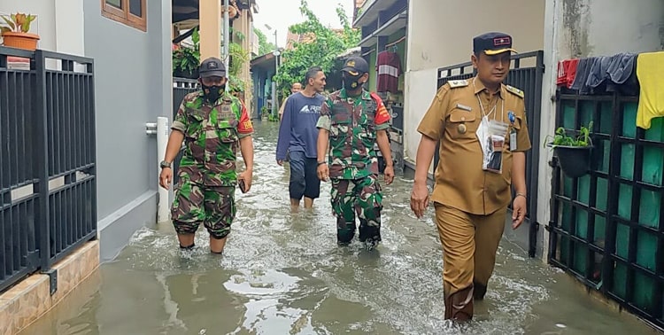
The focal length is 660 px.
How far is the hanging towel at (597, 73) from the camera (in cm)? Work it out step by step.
Opposite edges: (599, 56), (592, 93)
Physical size: about 27.8 cm
Size in the image = sqrt((599 - 592)^2 + (93 - 56)^2) = 38 px
Depth = focal length * physical size / size in the image = 660 * 27.8 / 38 = 482.8 cm
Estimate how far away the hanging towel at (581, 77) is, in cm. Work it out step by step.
Opposite edges: (585, 57), (579, 93)
Physical size: about 28.6 cm
Size in the image = sqrt((585 - 579)^2 + (93 - 57)^2) = 36 px
Depth = focal length * physical size / size in the image = 660 * 28.6 / 36 = 524.3 cm
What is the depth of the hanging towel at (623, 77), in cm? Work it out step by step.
Opposite edges: (623, 53), (623, 95)
Physical size: about 29.1 cm
Size in the image = 95 - 53 = 42 px
Depth = focal length * physical size / size in the image = 660 * 29.1 / 42 = 457.3 cm
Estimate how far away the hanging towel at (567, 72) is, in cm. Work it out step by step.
Opposite edges: (573, 58), (566, 88)
Physical size: about 25.3 cm
Size in the image = sqrt((573 - 566)^2 + (88 - 58)^2) = 31 px
Depth = focal length * physical size / size in the image = 660 * 25.3 / 31 = 538.6 cm
